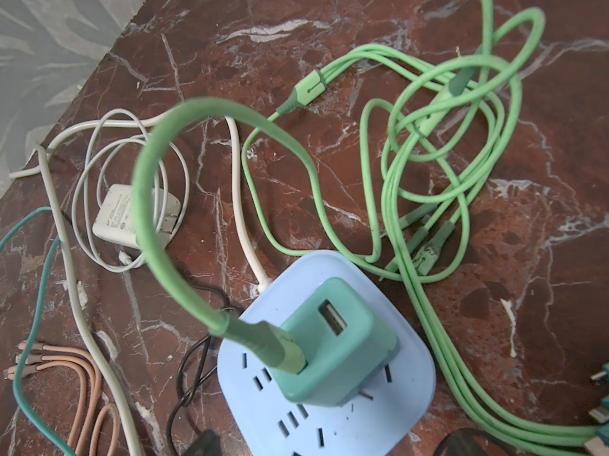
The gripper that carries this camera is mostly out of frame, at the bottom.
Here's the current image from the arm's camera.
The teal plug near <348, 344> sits 0.029 m from the gripper's fingertips.
